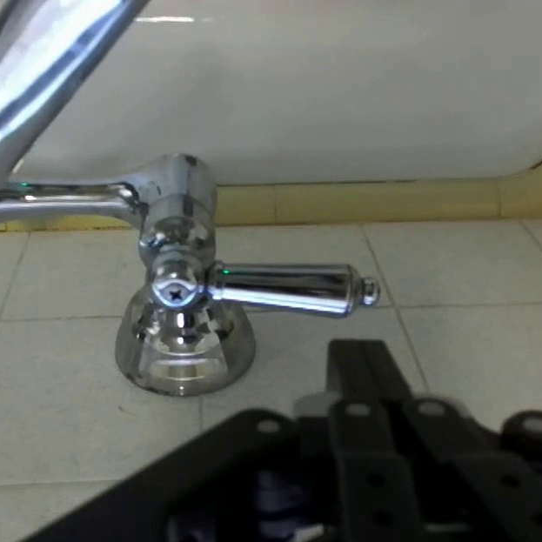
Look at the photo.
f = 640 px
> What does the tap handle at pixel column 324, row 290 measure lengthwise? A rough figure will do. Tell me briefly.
Around 6 centimeters long.
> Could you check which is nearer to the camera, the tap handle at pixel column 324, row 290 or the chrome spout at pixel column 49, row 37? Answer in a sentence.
The chrome spout is closer to the camera.
